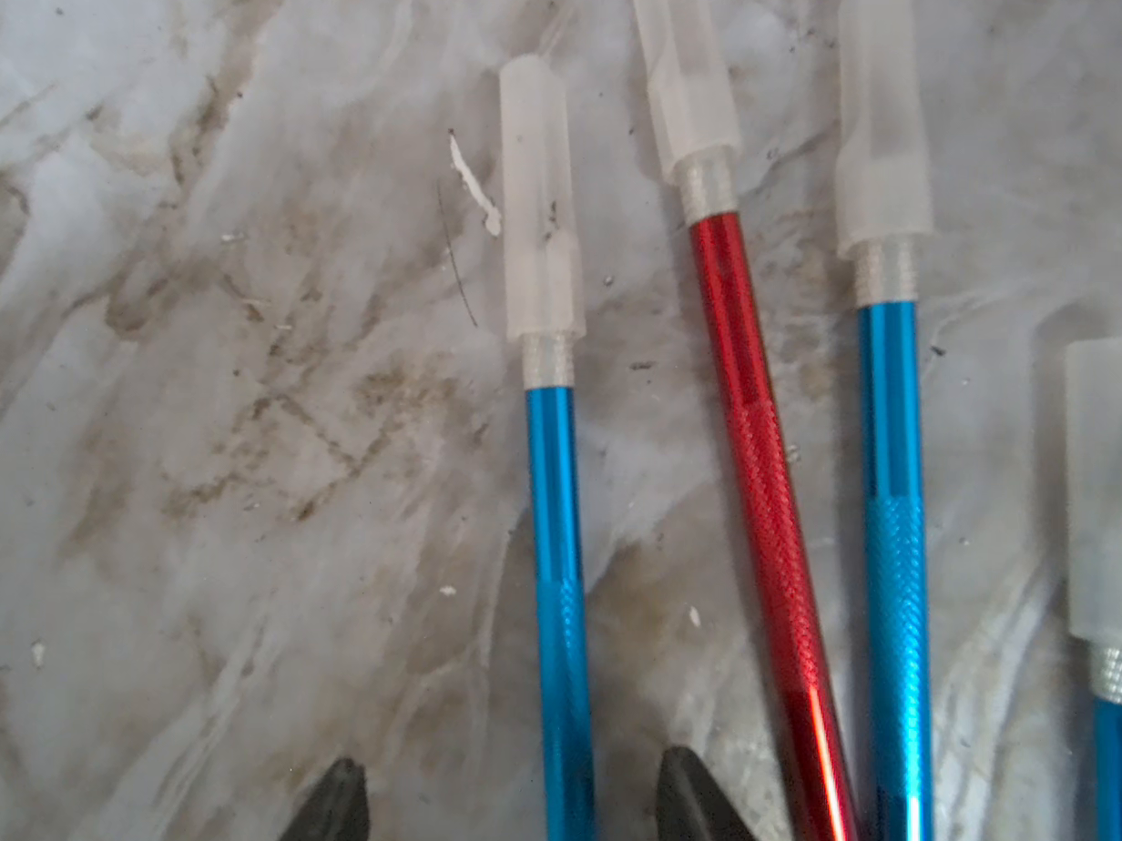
What's the actual width across the frosted cap?
Around 12 mm across.

How long is it, the frosted cap?
About 48 mm, I think.

